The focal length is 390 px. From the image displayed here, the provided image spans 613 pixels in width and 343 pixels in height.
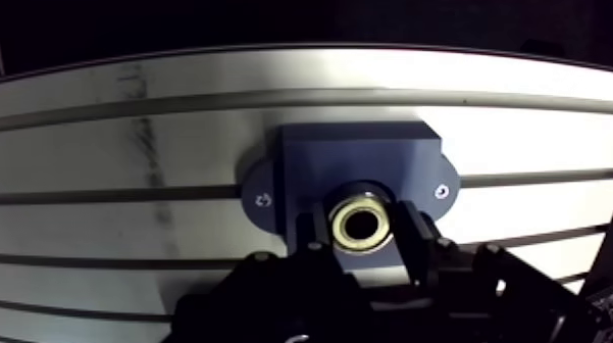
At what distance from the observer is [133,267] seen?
0.748 feet

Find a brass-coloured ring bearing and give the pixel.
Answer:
(361, 201)

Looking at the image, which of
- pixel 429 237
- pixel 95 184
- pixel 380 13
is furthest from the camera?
pixel 95 184

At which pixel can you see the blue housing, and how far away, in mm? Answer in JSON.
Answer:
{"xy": [358, 156], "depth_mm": 178}

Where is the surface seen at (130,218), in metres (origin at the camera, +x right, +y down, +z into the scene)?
(-0.102, 0.027, 0.210)

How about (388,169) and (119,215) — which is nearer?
(388,169)

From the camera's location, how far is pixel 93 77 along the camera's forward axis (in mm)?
172

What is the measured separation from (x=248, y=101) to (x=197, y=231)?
81 millimetres

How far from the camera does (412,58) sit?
183mm

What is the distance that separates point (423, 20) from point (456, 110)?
51 mm

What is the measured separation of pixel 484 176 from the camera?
8.78 inches

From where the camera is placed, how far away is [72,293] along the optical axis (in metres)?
0.233

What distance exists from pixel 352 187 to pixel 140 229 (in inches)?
4.95

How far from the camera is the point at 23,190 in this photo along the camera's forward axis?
19.4 centimetres

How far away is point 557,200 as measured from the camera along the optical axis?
230mm

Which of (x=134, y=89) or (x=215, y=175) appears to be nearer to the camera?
(x=134, y=89)

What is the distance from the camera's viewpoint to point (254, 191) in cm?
19.8

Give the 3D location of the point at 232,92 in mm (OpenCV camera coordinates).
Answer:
(-37, -39, 190)

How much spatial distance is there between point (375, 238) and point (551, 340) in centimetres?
10.0
